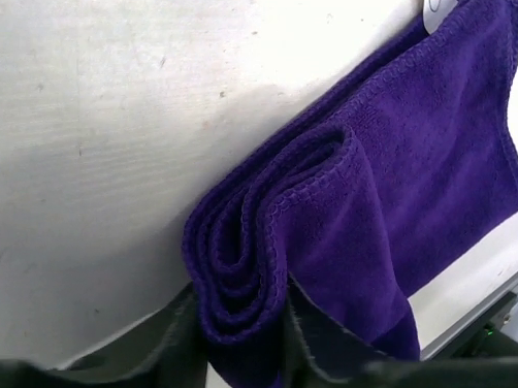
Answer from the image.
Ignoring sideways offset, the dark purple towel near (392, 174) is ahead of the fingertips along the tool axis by 4.6 cm.
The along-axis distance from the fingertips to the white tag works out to 9.8 cm.
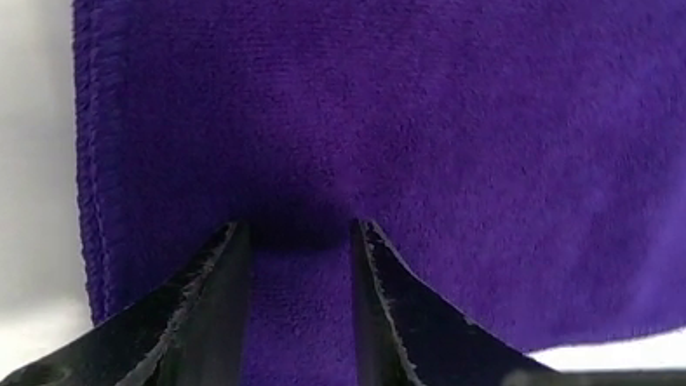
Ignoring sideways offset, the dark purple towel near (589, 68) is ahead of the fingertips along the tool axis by 3.7 cm.
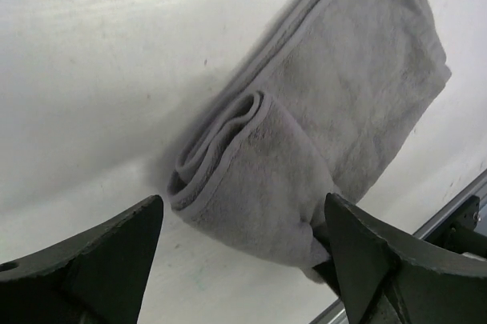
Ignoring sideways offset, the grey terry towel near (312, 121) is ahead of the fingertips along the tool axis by 12.1 cm.
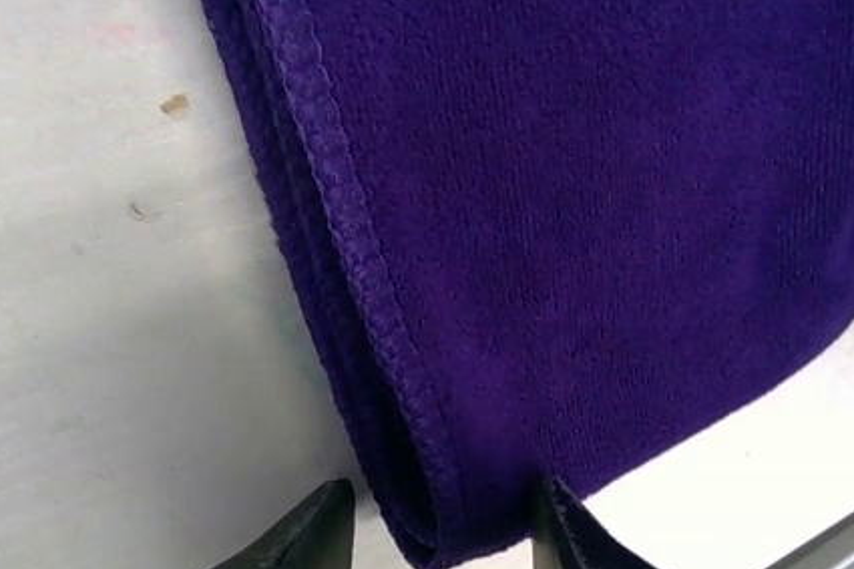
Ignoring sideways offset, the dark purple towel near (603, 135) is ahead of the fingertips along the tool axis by 3.2 cm.
